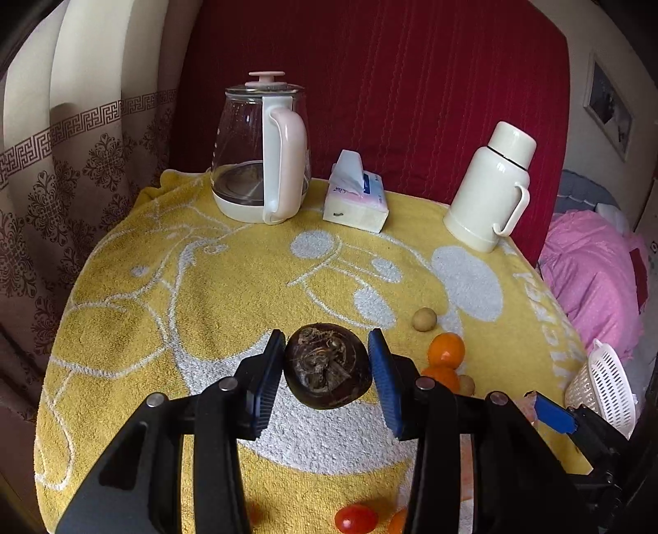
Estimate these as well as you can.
Q1. Who is nearer to the camera, pixel 232,398 or the cream thermos at 492,187?
1: the cream thermos at 492,187 2: pixel 232,398
A1. 2

Q2. Which object lies further away from the lens, pixel 339,228 or the red cloth at 411,82?
1: the red cloth at 411,82 2: pixel 339,228
A2. 1

Q3. How far apart, point to point, are the yellow towel at 230,263 and the tissue pack at 356,195?
1: 19.7 cm 2: 32.9 cm
A3. 1

Q4. camera distance: the yellow towel at 230,263 less than the tissue pack at 356,195?
1: Yes 2: No
A4. 1

Q5. What depth does the camera see pixel 525,179 at?
1: 16.0 cm 2: 31.9 cm
A5. 2

Q6. What's the range from the camera to pixel 156,166?
1: 62.6 cm 2: 38.5 cm 3: 23.7 cm 4: 14.5 cm
A6. 1

Q7. nearer the camera? pixel 158,162 or pixel 466,283
1: pixel 158,162 2: pixel 466,283
A7. 2

